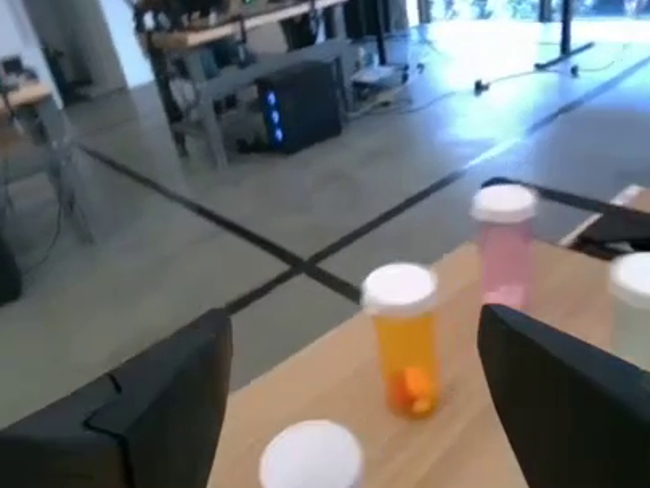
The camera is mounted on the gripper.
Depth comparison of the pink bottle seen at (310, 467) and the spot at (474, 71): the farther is the spot at (474, 71).
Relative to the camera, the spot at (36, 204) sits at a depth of 3.25m.
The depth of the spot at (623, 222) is 0.56m.
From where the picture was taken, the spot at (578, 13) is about 4.05m away.
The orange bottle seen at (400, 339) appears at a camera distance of 0.20m.
